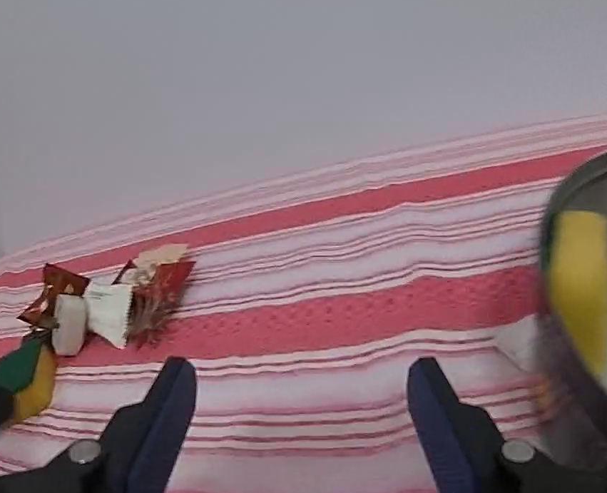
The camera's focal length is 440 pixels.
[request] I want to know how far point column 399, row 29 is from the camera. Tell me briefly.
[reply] Depth: 44 cm.
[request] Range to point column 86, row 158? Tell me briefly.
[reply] Point column 86, row 158 sits about 59 cm away.
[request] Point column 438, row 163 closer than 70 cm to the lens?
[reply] yes
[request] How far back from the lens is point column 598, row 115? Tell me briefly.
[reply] 44 cm, roughly.
